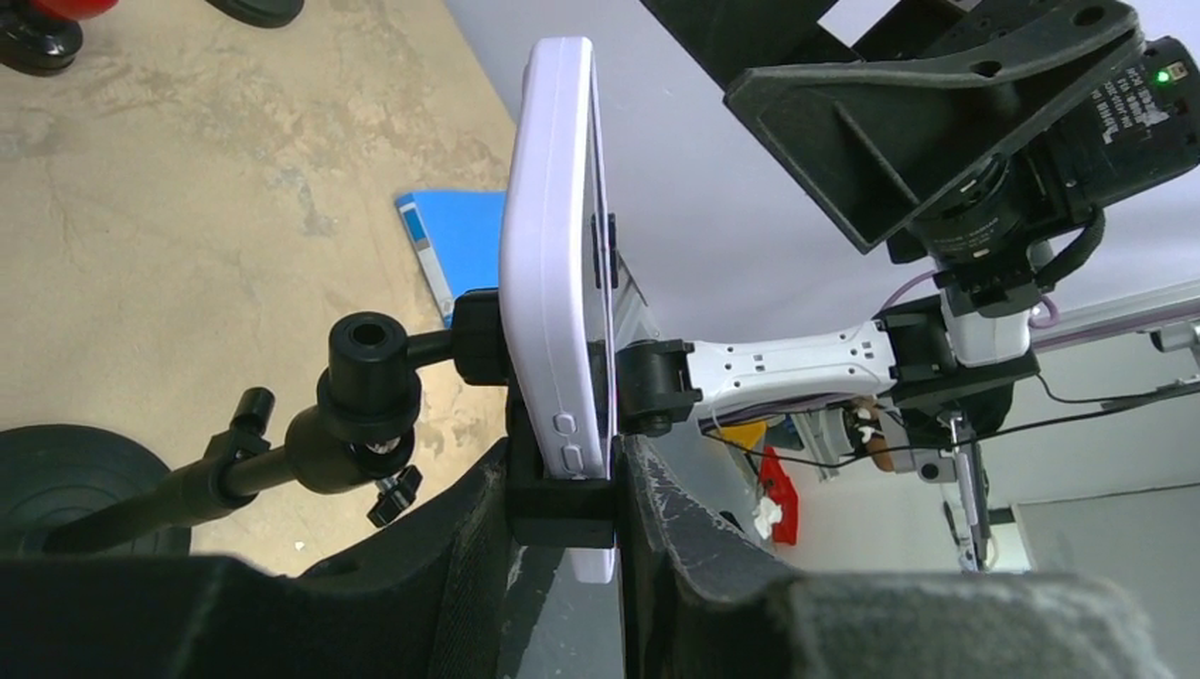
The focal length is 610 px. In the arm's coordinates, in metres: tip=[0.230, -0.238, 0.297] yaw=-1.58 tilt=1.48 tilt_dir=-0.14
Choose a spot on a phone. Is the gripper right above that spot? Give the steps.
Phone: pixel (555, 241)
Going straight down, the gripper lands at: (88, 588)
Error right in the picture ≈ -0.061 m (as if seen from straight overhead; perspective puts the point's pixel right of the landing spot)
Error up in the picture ≈ -0.001 m
Picture right, in the arm's axes = (cos(yaw), sin(yaw)) = (cos(-1.58), sin(-1.58)) = (-0.009, -1.000)
Picture up, in the arm's axes = (-sin(yaw), cos(yaw)) = (1.000, -0.009)
Move = error right · picture right + error up · picture up = -0.061 · (-0.009, -1.000) + (-0.001) · (1.000, -0.009) = (0.000, 0.061) m
Goal = tip + move = (0.230, -0.238) + (0.000, 0.061) = (0.230, -0.177) m
Distance to move = √(0.000² + 0.061²) = 0.061 m
Lined up (within 0.02 m)? 0.061 ≥ 0.02, so no
